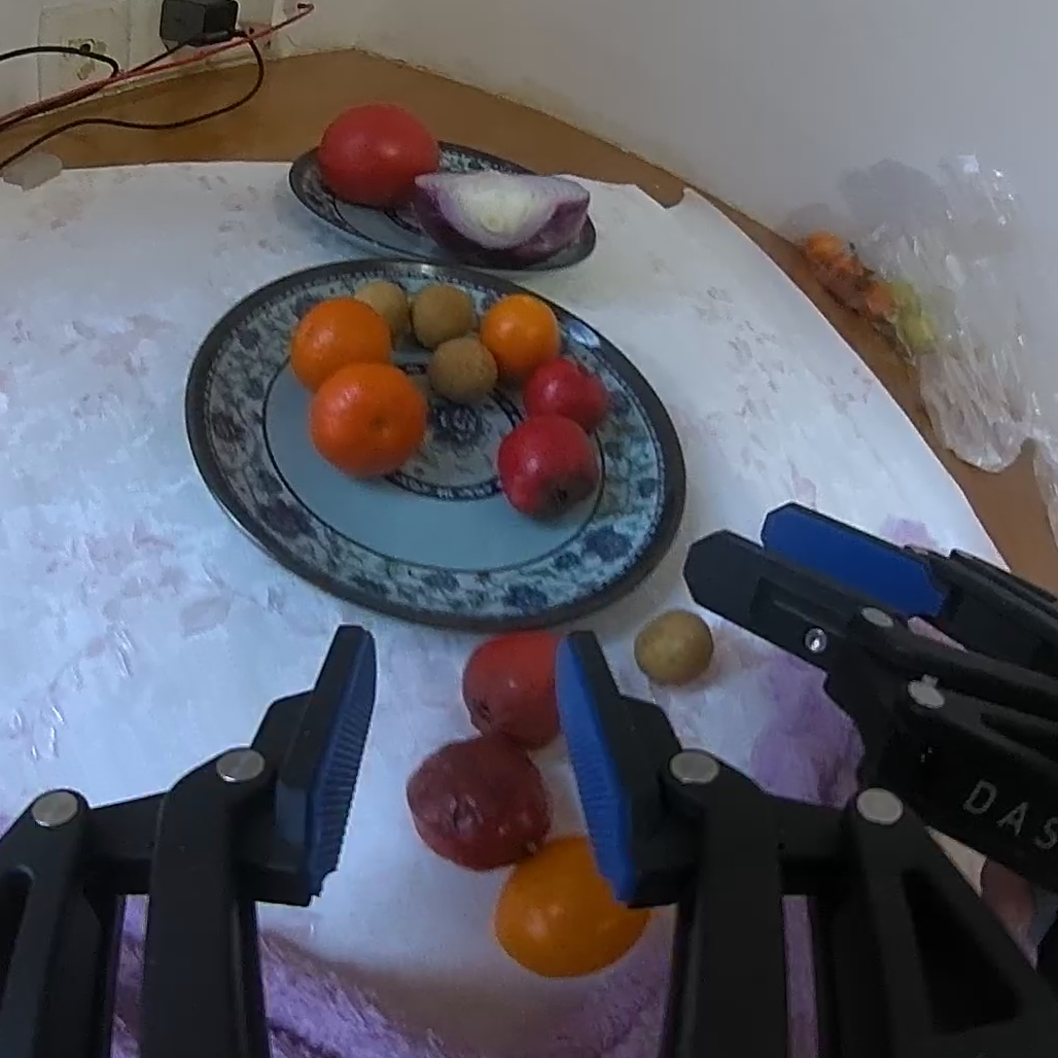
Prompt: Is the dark red apple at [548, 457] too wide to fit between gripper fingers opened all the way to 2 cm? (yes/no)
Response: yes

Prompt: Down or up in the picture: which way must the dark red fruit at [479, 801] go to end up at the dark red apple?
Response: up

Prompt: To put the dark red fruit at [479, 801] at the blue-patterned plate at [433, 545], which way in the frame must it move? Answer with up or down.
Response: up

Prompt: With respect to the dark red apple, where is the dark red fruit at [479, 801] in depth from the camera: farther or closer?
Response: closer

Prompt: Toward the dark red fruit at [479, 801]: does the blue-patterned plate at [433, 545] go closer to the camera or farther from the camera?
Response: closer

